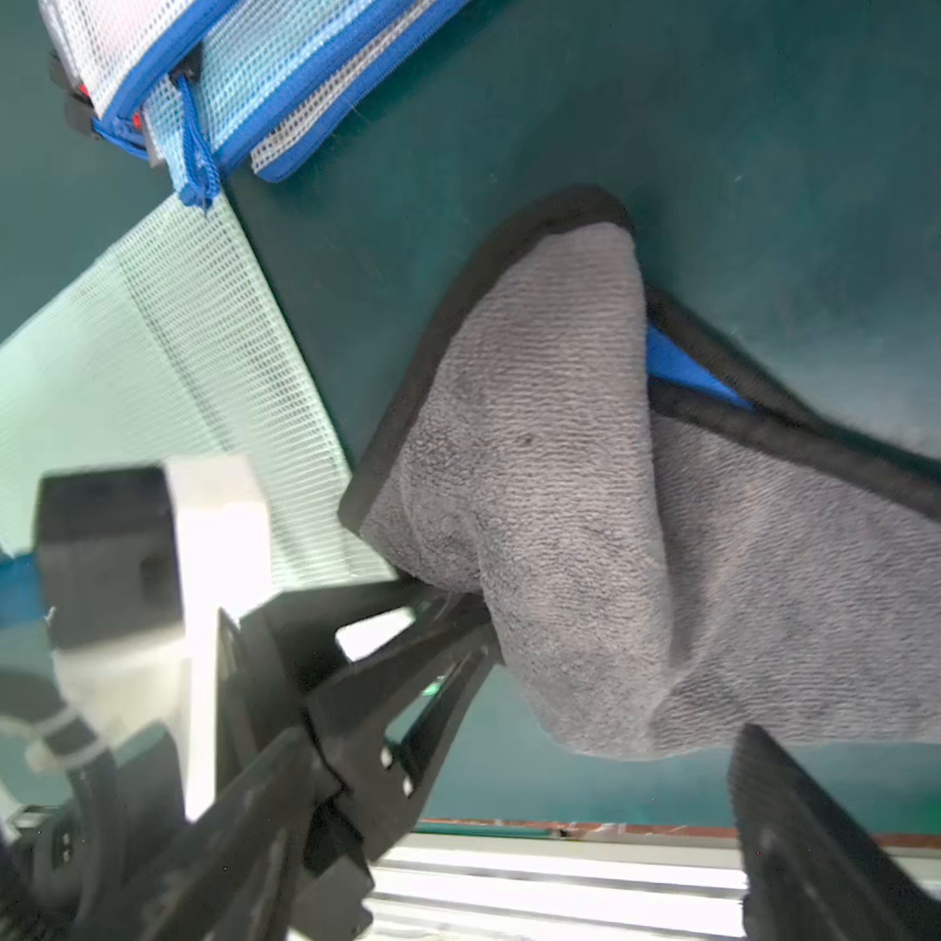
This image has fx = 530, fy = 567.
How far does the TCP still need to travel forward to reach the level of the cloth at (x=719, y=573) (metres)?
0.087 metres
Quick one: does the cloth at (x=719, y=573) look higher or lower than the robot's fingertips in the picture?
higher
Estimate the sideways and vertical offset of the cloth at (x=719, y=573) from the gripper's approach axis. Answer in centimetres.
right 7.1 centimetres; down 2.4 centimetres
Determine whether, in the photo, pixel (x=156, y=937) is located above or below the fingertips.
below
